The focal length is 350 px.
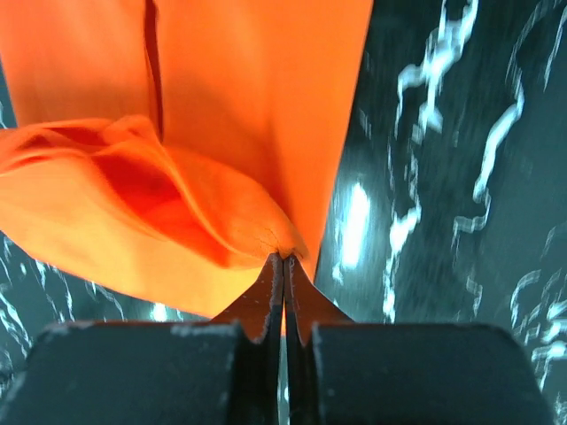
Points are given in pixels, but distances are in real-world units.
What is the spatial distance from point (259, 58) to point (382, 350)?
6.78 inches

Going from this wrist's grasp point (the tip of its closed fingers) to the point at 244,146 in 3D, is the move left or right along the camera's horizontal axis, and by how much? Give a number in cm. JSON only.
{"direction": "left", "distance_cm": 2.2}

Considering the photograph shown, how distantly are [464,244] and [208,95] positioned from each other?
17.5cm

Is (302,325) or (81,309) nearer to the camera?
(302,325)

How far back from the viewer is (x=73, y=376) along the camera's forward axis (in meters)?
0.031

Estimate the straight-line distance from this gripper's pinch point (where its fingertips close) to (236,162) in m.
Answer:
0.076

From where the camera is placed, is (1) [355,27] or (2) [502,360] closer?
(2) [502,360]

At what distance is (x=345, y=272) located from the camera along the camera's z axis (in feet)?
0.778

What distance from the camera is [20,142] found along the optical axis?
168mm

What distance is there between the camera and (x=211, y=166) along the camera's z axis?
0.616 feet

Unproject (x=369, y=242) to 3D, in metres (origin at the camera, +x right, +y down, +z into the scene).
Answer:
(0.053, 0.017, 0.224)

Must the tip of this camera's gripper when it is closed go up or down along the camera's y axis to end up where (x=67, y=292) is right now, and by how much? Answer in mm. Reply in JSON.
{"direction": "down", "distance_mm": 49}

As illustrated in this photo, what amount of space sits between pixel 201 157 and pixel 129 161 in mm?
37

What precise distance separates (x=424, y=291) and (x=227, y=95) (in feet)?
0.577

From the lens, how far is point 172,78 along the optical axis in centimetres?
19.0

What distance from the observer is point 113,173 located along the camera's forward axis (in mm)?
178

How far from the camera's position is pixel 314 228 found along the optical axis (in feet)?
0.718

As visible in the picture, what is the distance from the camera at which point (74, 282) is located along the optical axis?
29.9cm

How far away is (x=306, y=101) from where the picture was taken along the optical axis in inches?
7.12

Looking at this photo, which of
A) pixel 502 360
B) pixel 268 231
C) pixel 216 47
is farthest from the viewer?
pixel 216 47

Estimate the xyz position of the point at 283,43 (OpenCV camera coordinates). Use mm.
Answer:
(-2, -86, 171)

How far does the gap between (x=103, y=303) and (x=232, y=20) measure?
0.258 metres

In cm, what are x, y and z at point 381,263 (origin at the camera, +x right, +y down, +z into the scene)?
(6.2, 3.1, 22.9)

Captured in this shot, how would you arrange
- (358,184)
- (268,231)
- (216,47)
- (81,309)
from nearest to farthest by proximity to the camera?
1. (268,231)
2. (216,47)
3. (358,184)
4. (81,309)

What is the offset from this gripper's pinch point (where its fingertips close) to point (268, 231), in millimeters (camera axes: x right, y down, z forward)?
(-6, -13, 5)

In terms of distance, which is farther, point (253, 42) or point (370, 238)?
point (370, 238)

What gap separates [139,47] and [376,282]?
0.202 meters
